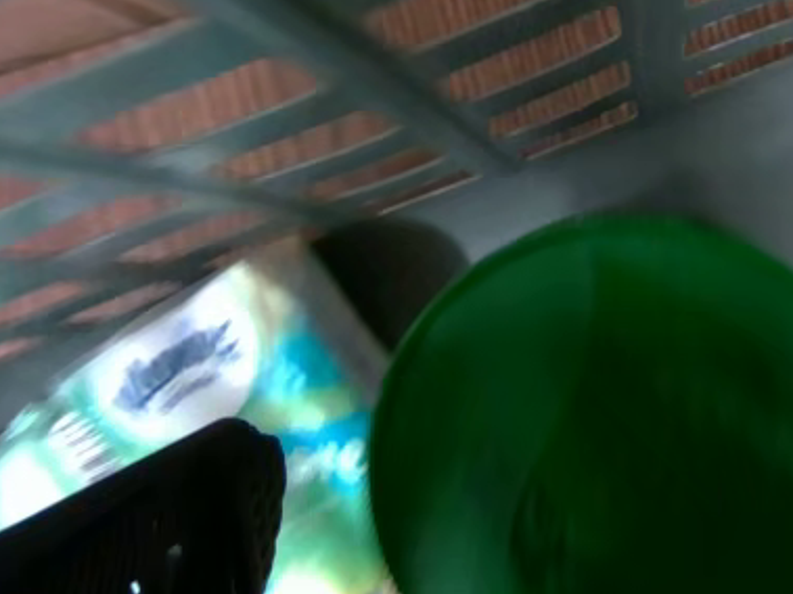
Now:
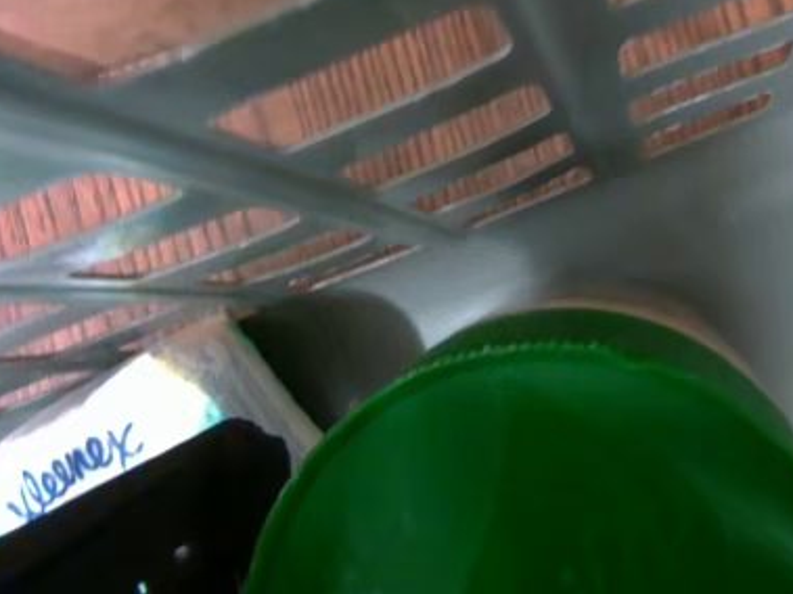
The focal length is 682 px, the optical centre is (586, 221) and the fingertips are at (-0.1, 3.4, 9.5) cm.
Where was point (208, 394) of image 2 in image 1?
[290, 303]
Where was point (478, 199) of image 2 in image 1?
[539, 127]
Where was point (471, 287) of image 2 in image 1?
[519, 221]
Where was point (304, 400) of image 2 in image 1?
[370, 317]
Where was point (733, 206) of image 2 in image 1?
[761, 147]
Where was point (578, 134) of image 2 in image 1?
[637, 64]
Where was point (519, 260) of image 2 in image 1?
[566, 194]
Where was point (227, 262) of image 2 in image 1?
[317, 174]
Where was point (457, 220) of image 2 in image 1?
[517, 149]
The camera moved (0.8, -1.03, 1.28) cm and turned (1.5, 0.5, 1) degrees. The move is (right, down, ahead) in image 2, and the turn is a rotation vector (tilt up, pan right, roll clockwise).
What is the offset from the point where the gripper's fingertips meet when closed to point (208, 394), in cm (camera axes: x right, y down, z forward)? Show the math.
Same point in image 1: (290, 303)
Lens distortion: small
Without the rotation = (290, 303) rotated by (-1.5, -0.5, -1) degrees = (283, 327)
Parallax in x = 283 - 208 = 75 px
Pixels from centre = 283 - 586 = -303 px
Depth = (focal length * move right - pixels from centre * move ahead) / parallax = (682 * 0.8 - (-303) * 1.28) / 75 = (545.6 - (-387.84)) / 75 = 933.44 / 75 = 12.4 cm
Right of the camera = (x - centre x) * depth / focal length = (208 - 586) * 12.4 / 682 = -6.9 cm
Down from the camera = (y - centre y) * depth / focal length = (394 - 221) * 12.4 / 682 = 3.1 cm
From the fingertips = (right, down, depth) - fingertips = (-6.9, 3.1, 12.4) - (-0.1, 3.4, 9.5) = (-6.8, -0.3, 2.9) cm
Between the fingers? no
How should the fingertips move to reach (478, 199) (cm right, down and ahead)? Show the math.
Same point in image 1: (539, 127)
Lens distortion: small
Without the rotation = (539, 127) rotated by (-1.5, -0.5, -1) degrees = (532, 146)
Parallax in x = 532 - 478 = 54 px
Pixels from centre = 532 - 586 = -54 px
Depth = (focal length * move right - pixels from centre * move ahead) / parallax = (682 * 0.8 - (-54) * 1.28) / 54 = (545.6 - (-69.12)) / 54 = 614.72 / 54 = 11.4 cm
Right of the camera = (x - centre x) * depth / focal length = (478 - 586) * 11.4 / 682 = -1.8 cm
Down from the camera = (y - centre y) * depth / focal length = (199 - 221) * 11.4 / 682 = -0.4 cm
From the fingertips = (right, down, depth) - fingertips = (-1.8, -0.4, 11.4) - (-0.1, 3.4, 9.5) = (-1.7, -3.8, 1.9) cm
Between the fingers? no
